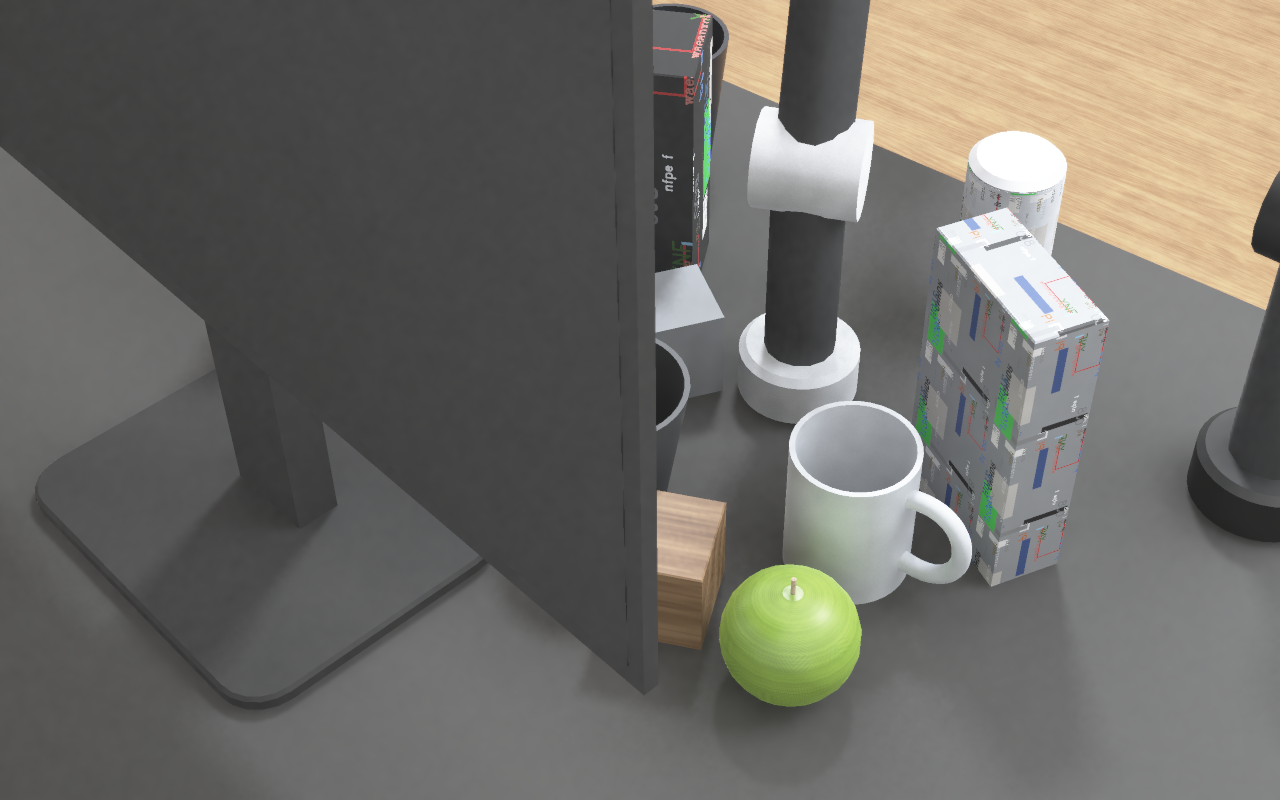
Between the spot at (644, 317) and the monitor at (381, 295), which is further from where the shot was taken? The monitor at (381, 295)
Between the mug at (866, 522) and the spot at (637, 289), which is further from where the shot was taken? The mug at (866, 522)
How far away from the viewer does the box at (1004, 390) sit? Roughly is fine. 910 mm
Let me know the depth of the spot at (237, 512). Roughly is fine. 1020 mm
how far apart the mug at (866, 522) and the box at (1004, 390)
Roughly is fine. 95 mm
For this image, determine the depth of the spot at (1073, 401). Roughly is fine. 910 mm
